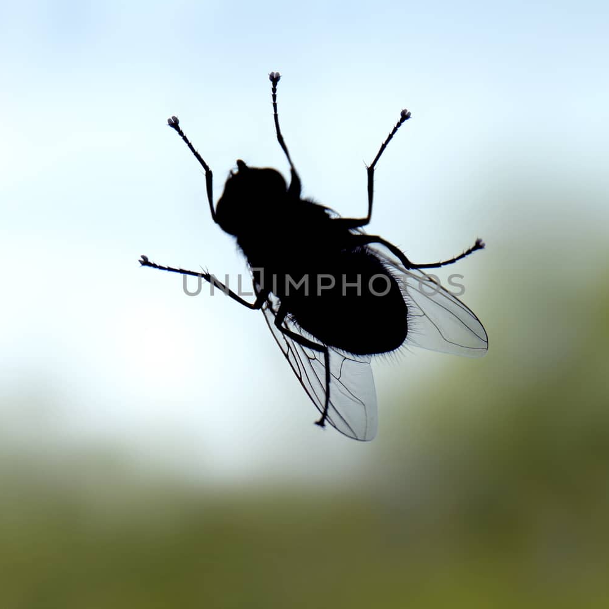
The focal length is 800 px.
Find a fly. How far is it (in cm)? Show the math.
Position in the image: (334, 287)
Edge pixels: (177, 119), (460, 354)
Apparent size = sqrt((460 - 177)^2 + (354 - 119)^2) = 368 px
Physical size ≈ 1.2 cm
Distance from the camera = focal length * physical size / apparent size = 800 * 1.2 / 368 = 2.6 cm
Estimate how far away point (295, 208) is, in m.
0.03
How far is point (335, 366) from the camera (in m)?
0.03
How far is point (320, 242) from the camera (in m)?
0.03
